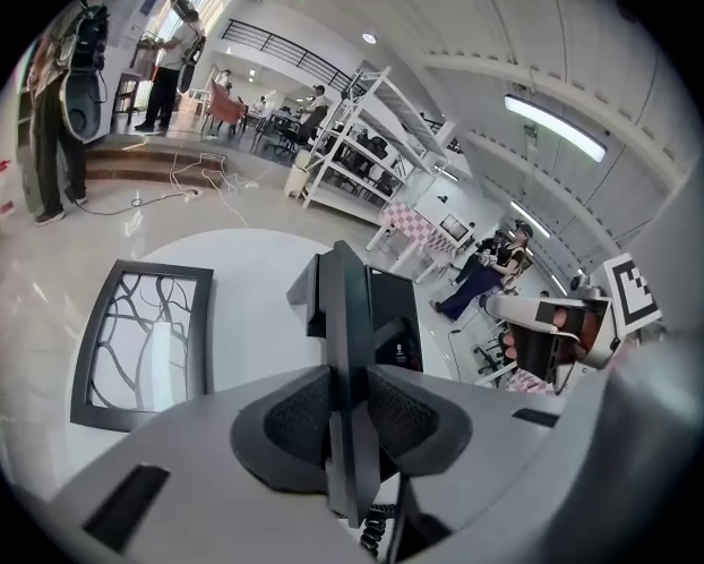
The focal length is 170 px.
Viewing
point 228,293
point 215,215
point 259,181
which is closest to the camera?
point 228,293

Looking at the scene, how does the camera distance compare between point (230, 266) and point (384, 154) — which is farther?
point (384, 154)

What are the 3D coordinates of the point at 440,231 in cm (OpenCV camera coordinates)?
(89.8, -51.0, 158.8)

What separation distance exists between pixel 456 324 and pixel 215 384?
9.499ft

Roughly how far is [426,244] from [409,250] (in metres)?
0.194

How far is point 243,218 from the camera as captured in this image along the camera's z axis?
1.242 meters

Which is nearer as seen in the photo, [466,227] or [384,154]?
[466,227]

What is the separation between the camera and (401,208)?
1.775 metres

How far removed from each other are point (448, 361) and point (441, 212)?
60.90 inches

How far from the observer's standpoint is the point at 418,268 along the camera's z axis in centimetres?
299.5

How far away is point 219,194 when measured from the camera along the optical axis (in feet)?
4.074

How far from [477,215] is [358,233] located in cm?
454.4

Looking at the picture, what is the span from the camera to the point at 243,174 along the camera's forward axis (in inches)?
67.17

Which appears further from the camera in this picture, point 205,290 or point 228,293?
point 228,293

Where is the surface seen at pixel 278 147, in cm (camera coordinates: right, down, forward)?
(-128.4, -242.1, 245.2)

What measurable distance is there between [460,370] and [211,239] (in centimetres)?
224.5

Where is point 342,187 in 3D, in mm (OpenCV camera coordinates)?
(-175, -1820, 3035)

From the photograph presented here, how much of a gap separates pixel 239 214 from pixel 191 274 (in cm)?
147.0

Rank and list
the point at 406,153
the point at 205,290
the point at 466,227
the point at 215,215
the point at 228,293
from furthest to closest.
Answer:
1. the point at 406,153
2. the point at 466,227
3. the point at 215,215
4. the point at 228,293
5. the point at 205,290

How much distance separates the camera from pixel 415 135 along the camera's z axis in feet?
7.496

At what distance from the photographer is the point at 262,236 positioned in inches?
10.06

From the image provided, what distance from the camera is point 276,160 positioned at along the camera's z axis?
1977 mm

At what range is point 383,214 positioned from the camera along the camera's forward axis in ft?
6.412
